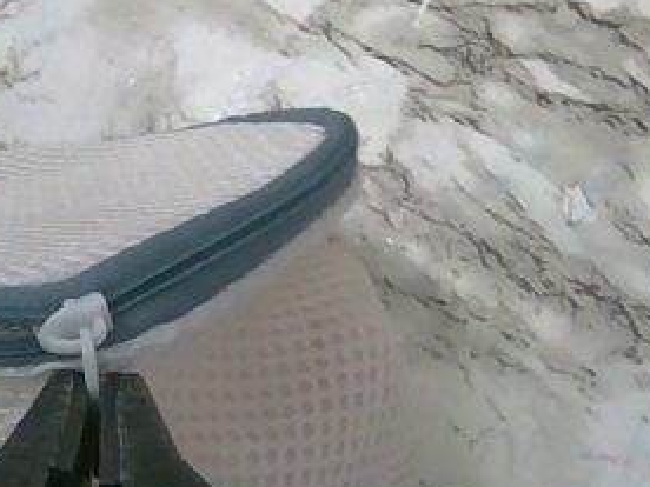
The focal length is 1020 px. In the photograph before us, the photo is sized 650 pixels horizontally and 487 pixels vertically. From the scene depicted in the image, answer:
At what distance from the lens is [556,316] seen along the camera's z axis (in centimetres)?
27.7

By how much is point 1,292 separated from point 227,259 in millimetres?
35

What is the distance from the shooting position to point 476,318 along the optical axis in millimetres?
282

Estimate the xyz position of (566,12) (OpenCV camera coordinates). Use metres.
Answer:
(0.065, -0.064, 0.300)

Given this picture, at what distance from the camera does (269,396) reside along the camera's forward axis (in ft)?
0.581

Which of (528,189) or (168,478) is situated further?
(528,189)

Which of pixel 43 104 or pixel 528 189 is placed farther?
pixel 43 104

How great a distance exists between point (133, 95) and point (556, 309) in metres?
0.148

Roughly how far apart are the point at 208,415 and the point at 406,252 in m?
0.134

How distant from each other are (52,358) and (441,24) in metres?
0.201

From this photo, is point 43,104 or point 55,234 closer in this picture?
point 55,234

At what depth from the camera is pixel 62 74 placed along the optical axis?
1.115ft

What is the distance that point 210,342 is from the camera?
166 millimetres

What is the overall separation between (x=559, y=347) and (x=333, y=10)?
0.122 m

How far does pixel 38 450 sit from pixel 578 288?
0.649 ft

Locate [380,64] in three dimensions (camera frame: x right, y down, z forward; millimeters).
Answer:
(15, -53, 310)

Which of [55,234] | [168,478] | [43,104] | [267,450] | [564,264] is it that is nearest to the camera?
[168,478]

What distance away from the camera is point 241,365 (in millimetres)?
172

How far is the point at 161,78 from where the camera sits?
329mm

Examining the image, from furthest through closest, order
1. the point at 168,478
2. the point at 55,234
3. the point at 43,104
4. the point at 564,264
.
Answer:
the point at 43,104 → the point at 564,264 → the point at 55,234 → the point at 168,478

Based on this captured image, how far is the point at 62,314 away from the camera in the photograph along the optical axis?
0.440 feet

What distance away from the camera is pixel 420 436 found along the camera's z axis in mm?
276

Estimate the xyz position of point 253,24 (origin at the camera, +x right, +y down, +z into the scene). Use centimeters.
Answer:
(-2.4, -6.9, 32.6)
